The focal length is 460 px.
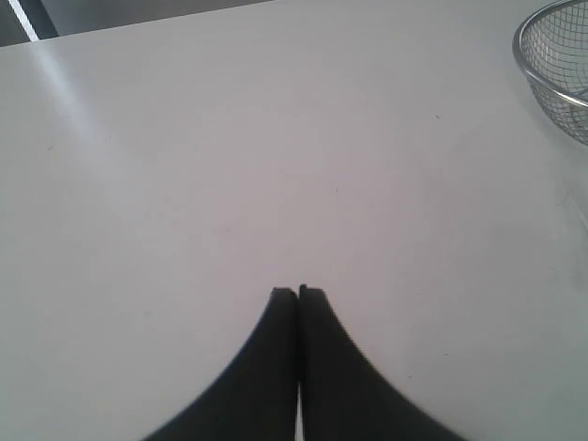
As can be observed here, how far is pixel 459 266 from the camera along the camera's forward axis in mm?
286

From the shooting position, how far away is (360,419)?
0.217ft

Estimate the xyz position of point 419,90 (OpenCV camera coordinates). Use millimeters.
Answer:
(118, -123, 435)

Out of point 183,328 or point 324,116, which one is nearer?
point 183,328

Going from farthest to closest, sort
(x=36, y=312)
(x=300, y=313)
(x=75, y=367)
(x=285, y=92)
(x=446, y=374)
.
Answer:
1. (x=285, y=92)
2. (x=36, y=312)
3. (x=75, y=367)
4. (x=446, y=374)
5. (x=300, y=313)

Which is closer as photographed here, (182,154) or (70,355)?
(70,355)

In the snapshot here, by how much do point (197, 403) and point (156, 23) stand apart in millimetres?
674

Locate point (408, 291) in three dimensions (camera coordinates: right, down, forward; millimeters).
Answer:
(68, 42, 278)

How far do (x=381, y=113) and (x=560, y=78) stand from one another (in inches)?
5.75

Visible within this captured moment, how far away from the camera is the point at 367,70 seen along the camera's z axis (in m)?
0.475

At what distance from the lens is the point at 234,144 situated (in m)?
0.414

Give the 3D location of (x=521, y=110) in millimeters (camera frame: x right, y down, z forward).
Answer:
(192, -93, 392)

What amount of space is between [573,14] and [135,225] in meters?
0.394

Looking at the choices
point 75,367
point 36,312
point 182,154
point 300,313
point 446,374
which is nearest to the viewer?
point 300,313

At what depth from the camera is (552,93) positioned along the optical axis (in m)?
0.291

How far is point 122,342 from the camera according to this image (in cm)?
28.0

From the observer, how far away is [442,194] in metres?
0.333

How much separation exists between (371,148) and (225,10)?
38.5cm

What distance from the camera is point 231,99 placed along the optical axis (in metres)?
0.471

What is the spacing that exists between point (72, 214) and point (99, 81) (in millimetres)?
238

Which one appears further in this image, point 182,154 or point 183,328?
point 182,154

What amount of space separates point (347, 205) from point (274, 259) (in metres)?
0.070

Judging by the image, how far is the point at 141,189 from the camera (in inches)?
15.19
